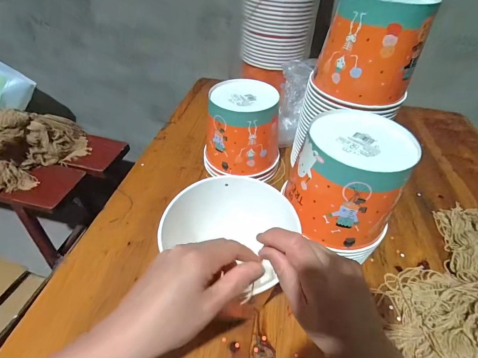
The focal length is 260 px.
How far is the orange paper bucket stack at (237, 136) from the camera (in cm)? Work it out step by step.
Endpoints: (241, 78), (241, 175)
Real span: about 19.7 cm
Apparent span = 175 - 78 = 97 px
Distance = focal length * real span / apparent span = 260 * 19.7 / 97 = 52.8 cm
